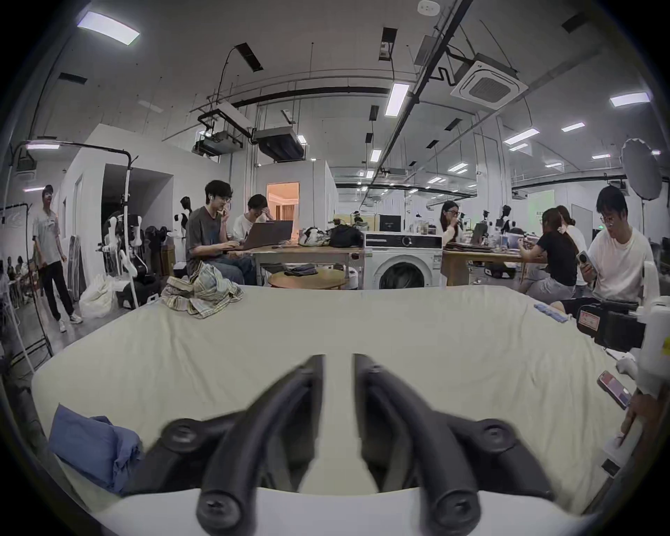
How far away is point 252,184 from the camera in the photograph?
565.3cm

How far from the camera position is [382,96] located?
14.567 ft

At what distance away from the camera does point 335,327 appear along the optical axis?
60.2 cm

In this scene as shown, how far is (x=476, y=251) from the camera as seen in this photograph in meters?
1.292

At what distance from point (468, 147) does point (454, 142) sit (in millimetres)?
548

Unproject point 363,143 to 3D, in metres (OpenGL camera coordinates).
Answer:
(1.117, 4.998, -6.888)

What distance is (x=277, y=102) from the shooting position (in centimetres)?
456.8

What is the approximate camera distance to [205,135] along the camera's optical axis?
3.773 meters

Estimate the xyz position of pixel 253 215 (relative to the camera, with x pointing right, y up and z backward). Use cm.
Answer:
(-90.7, 58.4, -202.7)

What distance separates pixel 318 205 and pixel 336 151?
2.977 metres

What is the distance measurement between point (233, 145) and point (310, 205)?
9.932 feet

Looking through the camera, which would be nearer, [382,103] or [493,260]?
[493,260]

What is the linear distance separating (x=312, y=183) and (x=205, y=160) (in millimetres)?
3365

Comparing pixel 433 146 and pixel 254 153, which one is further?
pixel 433 146

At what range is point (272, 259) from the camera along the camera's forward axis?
149.8 cm

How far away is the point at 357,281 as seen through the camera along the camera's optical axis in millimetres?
1615

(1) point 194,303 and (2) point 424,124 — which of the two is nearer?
(1) point 194,303
